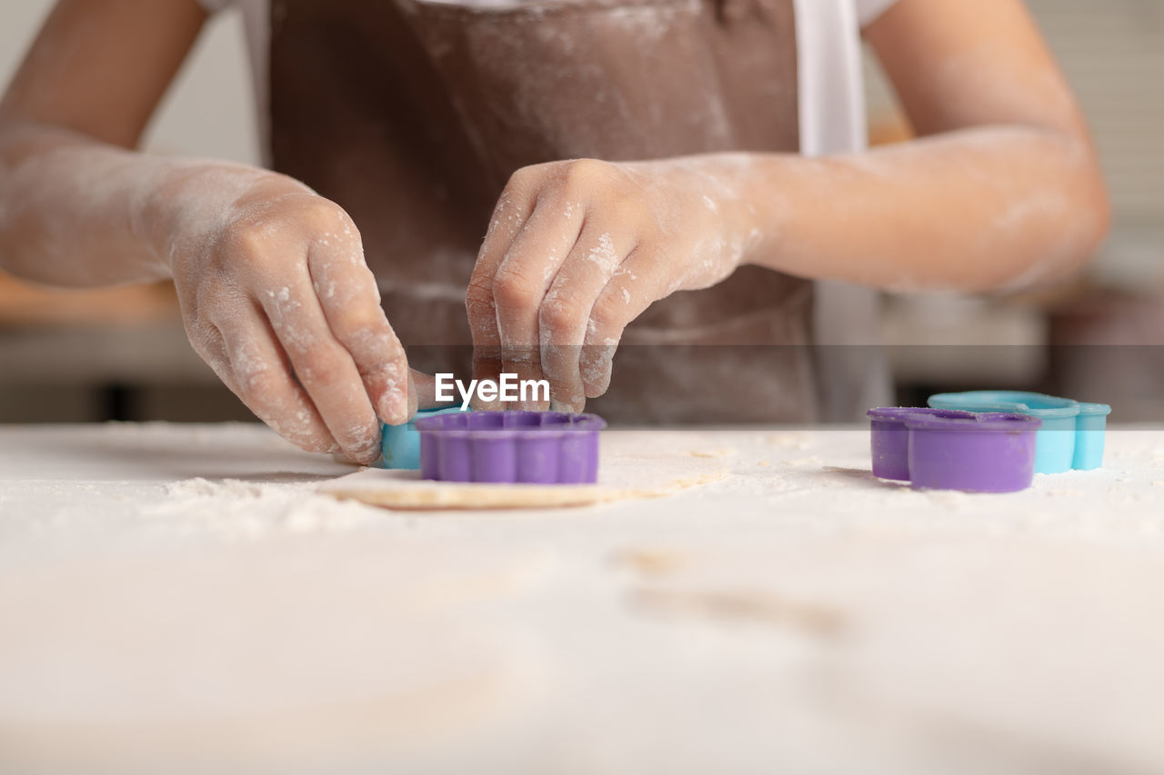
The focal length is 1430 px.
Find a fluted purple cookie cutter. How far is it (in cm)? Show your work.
Pixel: (510, 448)
Edges: (422, 446), (597, 448)
Span in pixels = √((597 - 422)² + (448 - 446)²) = 175 px
Physical span ≈ 5.9 cm
Depth = focal length × physical span / span in pixels = 1430 × 5.9 / 175 = 48.2 cm
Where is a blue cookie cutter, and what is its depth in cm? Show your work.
Pixel: (1057, 430)
Edges: (936, 394), (1101, 443)
Span in pixels = √((1101 - 936)² + (443 - 394)²) = 172 px
Physical span ≈ 6.5 cm
Depth = focal length × physical span / span in pixels = 1430 × 6.5 / 172 = 54.0 cm
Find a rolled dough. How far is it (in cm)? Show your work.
Pixel: (616, 480)
Edges: (319, 490), (724, 465)
Span in pixels = √((724 - 319)² + (490 - 465)²) = 406 px
Physical span ≈ 13.9 cm
Depth = focal length × physical span / span in pixels = 1430 × 13.9 / 406 = 49.0 cm
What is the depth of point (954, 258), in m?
0.72
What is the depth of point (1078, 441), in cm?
54.5
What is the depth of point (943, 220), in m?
0.70
